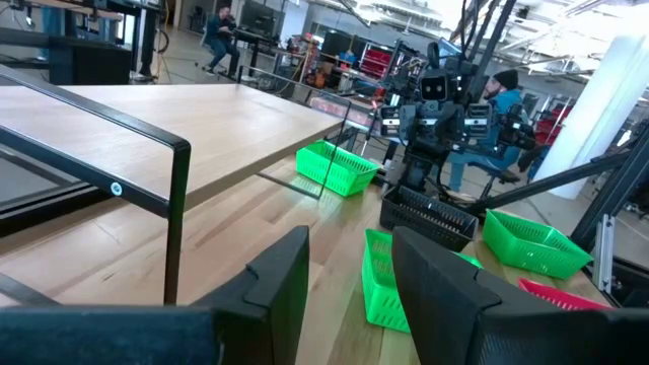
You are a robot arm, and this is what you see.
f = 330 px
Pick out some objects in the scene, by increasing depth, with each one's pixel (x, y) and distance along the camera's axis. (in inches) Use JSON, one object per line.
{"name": "black metal frame", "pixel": [171, 208], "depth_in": 6.8}
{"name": "black metal frame", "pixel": [23, 294], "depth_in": 10.3}
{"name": "black metal frame", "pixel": [18, 214], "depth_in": 12.8}
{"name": "green plastic basket", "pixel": [383, 307], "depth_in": 13.1}
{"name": "green plastic basket", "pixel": [518, 242], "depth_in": 21.7}
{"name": "black plastic basket", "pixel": [453, 228], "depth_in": 24.4}
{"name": "black metal frame", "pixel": [631, 166], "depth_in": 24.5}
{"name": "green plastic basket", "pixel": [350, 173], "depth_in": 24.9}
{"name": "computer monitor", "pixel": [262, 19], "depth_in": 124.7}

